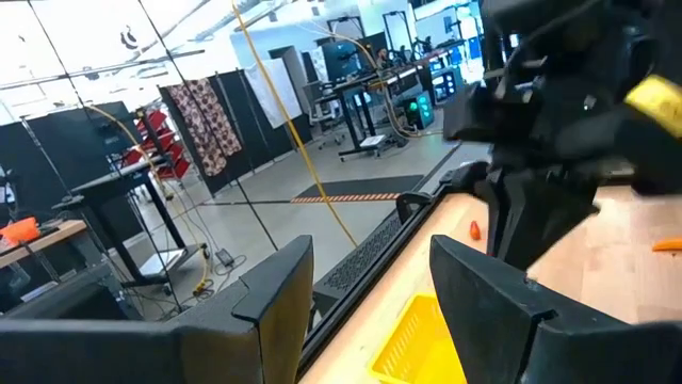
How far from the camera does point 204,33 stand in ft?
16.790

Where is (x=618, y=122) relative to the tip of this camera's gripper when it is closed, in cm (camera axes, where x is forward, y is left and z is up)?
(6.0, -12.6, 5.5)

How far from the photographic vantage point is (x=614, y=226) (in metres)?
0.458

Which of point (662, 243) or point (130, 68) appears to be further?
point (130, 68)

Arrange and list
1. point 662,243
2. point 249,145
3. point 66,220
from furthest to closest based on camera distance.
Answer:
point 249,145 → point 66,220 → point 662,243

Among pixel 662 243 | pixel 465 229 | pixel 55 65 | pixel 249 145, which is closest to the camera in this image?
pixel 662 243

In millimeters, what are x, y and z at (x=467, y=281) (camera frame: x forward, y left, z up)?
(83, -30, -21)

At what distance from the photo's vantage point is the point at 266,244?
2940 mm

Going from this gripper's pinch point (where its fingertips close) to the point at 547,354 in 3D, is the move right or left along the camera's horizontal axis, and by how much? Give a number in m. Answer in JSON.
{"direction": "right", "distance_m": 0.023}

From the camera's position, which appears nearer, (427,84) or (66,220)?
(66,220)

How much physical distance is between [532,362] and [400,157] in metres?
4.008

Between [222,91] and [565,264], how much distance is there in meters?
5.381

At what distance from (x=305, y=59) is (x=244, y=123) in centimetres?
134.8

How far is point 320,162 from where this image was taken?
4.965 metres

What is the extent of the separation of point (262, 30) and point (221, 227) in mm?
3117

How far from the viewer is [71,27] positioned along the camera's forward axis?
4113 millimetres

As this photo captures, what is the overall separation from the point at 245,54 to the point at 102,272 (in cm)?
428.7

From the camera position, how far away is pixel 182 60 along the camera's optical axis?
5003 millimetres

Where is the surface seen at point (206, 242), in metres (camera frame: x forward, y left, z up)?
(3.199, 1.277, -0.439)

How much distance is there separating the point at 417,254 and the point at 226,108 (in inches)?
203.86

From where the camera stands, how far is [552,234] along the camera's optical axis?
23.0cm

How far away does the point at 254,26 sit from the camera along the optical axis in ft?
16.688

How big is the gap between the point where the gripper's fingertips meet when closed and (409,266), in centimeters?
43.5

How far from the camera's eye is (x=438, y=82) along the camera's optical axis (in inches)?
200.48

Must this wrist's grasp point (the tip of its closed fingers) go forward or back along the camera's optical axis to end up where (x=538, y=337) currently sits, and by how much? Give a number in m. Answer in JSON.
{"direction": "back", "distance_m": 0.051}

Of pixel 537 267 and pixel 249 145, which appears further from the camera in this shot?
pixel 249 145

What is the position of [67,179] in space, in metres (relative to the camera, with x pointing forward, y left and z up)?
(2.722, 2.200, 0.124)
